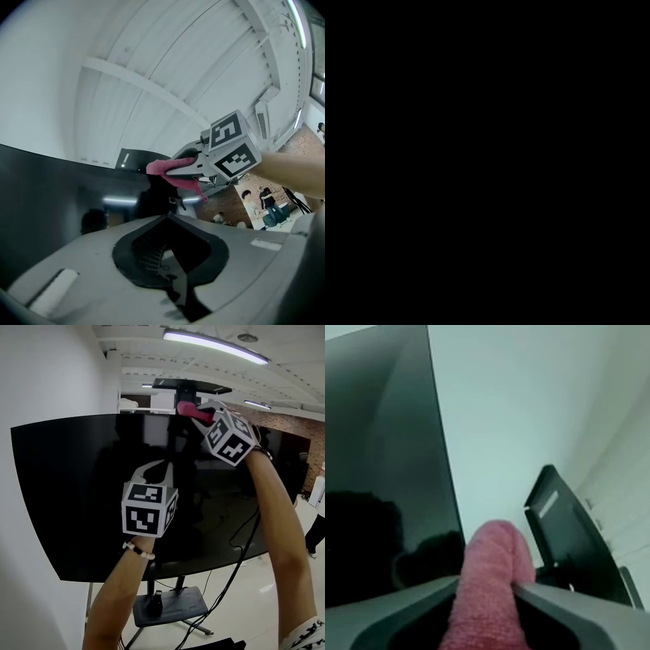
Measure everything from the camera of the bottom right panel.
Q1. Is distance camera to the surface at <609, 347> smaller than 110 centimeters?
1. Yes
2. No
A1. 1.

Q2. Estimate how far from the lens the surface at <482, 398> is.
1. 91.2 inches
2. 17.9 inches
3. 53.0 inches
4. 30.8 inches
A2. 4.

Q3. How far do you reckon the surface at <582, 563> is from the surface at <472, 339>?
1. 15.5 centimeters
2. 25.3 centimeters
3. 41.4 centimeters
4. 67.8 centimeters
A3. 4.

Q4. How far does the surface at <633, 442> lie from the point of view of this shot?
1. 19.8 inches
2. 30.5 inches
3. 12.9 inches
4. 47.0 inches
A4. 4.

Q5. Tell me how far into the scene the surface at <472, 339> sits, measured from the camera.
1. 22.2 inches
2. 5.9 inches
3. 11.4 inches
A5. 1.

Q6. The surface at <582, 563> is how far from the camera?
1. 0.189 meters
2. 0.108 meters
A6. 1.

